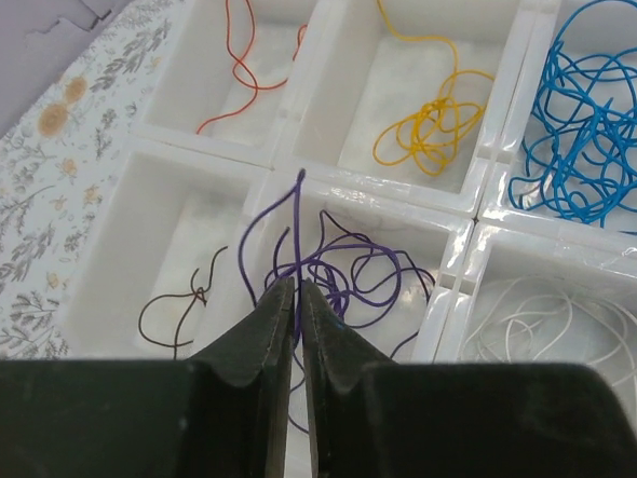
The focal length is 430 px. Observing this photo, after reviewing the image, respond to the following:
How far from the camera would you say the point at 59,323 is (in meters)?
0.283

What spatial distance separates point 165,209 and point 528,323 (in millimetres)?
274

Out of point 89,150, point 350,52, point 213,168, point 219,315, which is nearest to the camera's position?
point 219,315

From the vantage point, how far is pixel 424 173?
0.309 m

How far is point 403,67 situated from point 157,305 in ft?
0.905

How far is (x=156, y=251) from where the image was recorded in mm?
341

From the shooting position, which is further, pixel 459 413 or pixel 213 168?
pixel 213 168

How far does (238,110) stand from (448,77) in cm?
17.4

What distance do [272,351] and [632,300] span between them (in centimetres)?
20.9

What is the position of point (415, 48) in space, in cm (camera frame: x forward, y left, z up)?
(33.3, -7.6, 15.0)

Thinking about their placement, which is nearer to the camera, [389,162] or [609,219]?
[609,219]

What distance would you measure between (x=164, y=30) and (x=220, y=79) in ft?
0.406

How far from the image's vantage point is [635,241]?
0.195 m

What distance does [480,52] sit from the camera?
319 millimetres

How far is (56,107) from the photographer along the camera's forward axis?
442mm

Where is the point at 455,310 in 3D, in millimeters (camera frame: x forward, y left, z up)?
(211, -67, -35)

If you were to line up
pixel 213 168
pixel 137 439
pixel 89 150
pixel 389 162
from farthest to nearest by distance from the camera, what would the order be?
pixel 89 150
pixel 389 162
pixel 213 168
pixel 137 439

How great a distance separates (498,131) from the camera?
0.736 feet

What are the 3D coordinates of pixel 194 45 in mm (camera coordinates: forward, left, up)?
(319, 95, 148)

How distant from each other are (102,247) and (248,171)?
12.2cm

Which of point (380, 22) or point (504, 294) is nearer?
point (504, 294)

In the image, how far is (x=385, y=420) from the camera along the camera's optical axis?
0.031 meters

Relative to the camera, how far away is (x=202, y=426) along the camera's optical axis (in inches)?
1.22
